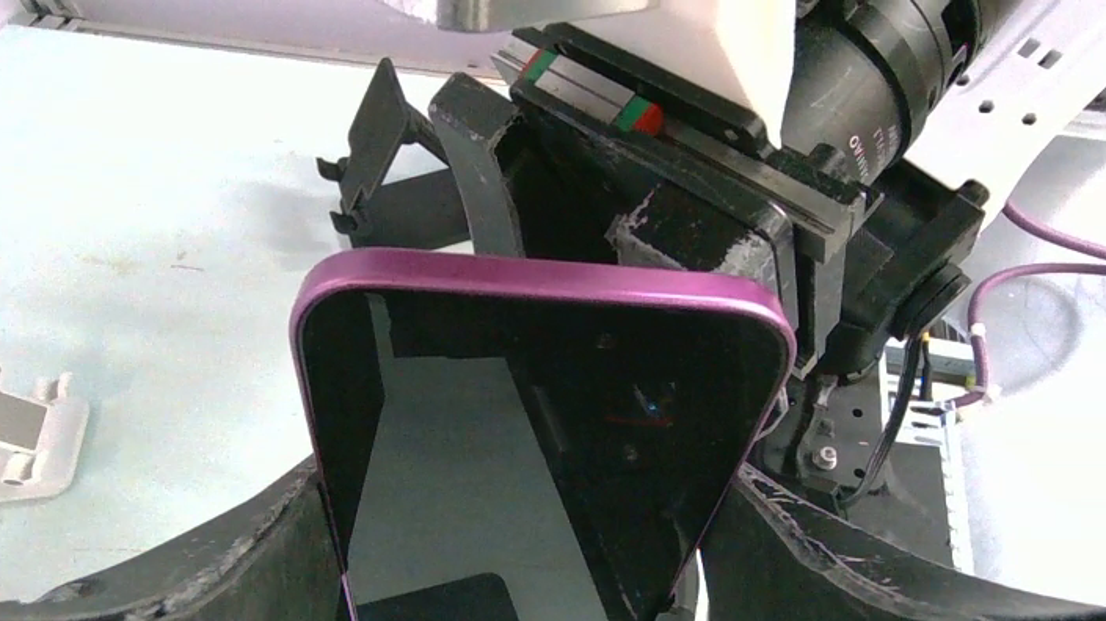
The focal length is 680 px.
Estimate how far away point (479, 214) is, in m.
0.15
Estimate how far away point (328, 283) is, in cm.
8.8
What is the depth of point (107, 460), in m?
0.41
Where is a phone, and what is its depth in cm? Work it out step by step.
Pixel: (535, 471)
Opposite edges: (319, 465), (719, 497)
Apparent size = √((719 − 319)² + (497 − 465)²) = 401 px
True size ≈ 6.8 cm
Depth = focal length × true size ÷ apparent size = 680 × 6.8 ÷ 401 = 11.5 cm
